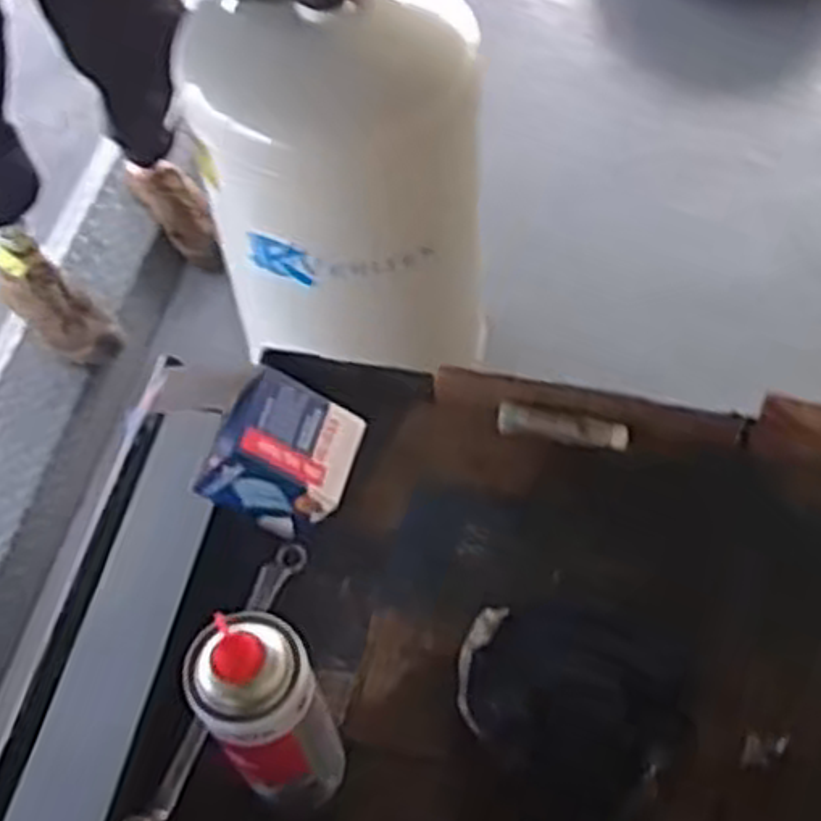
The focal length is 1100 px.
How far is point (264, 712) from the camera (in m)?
0.630
